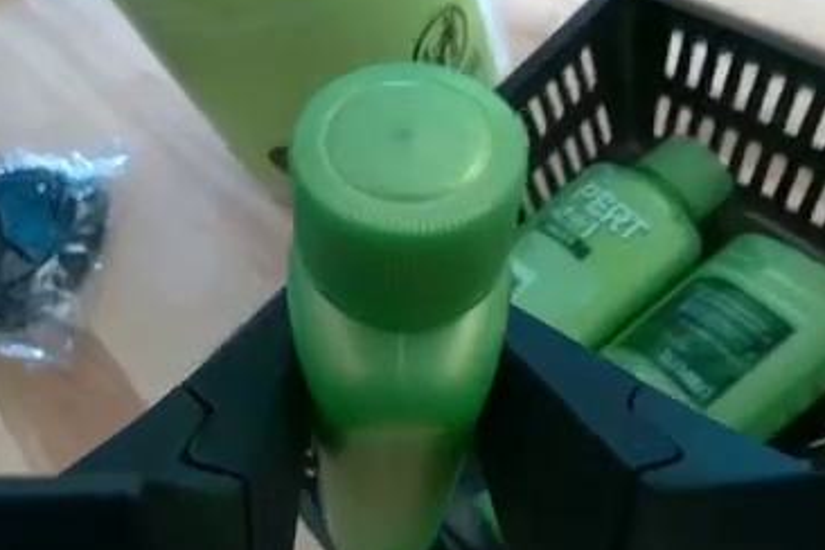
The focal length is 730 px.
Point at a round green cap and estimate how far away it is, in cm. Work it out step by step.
Position in the image: (409, 143)
Opposite edges: (409, 64), (409, 327)
Size in pixels = 327 − 64 = 263 px
Real size ≈ 2.5 cm
Distance = focal length × real size / size in pixels = 730 × 2.5 / 263 = 6.9 cm
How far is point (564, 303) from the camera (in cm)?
16.3
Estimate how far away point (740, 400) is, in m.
0.147
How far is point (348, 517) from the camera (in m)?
0.100
